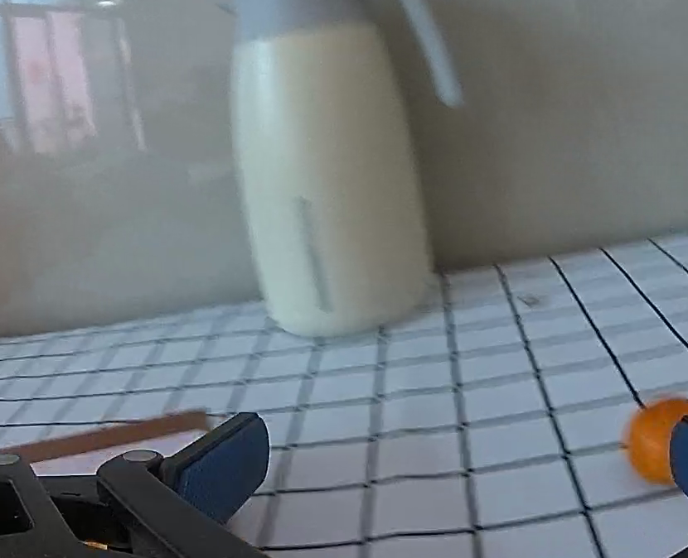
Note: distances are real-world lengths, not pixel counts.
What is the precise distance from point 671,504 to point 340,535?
14.5 cm

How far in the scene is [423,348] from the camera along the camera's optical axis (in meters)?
0.415

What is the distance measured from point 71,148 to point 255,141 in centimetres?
25.2

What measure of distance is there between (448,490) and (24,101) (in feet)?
1.790

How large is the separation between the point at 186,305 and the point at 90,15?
0.974ft

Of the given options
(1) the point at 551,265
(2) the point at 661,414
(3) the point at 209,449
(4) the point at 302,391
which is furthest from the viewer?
(1) the point at 551,265

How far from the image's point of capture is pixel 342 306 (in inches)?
17.39

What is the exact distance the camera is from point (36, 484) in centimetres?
8.7

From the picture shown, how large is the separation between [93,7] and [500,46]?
382 mm

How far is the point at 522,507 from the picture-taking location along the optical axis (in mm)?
250

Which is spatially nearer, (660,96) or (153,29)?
(660,96)

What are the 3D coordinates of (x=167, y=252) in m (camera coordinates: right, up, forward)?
(-0.172, 0.025, 0.584)

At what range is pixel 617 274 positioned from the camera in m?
0.457

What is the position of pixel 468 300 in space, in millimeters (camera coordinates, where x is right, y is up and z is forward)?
(97, -17, 477)

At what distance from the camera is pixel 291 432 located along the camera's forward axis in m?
0.350

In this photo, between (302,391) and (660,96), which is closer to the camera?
(302,391)

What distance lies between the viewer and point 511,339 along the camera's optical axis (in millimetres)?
401

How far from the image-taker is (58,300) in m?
0.616

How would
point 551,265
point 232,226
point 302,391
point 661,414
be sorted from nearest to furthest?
point 661,414 < point 302,391 < point 551,265 < point 232,226

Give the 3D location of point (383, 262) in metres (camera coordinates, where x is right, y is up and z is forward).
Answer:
(0.028, 0.011, 0.442)

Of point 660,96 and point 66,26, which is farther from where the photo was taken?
point 66,26

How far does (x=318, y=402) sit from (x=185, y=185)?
27.8 centimetres

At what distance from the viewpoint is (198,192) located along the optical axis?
1.841ft
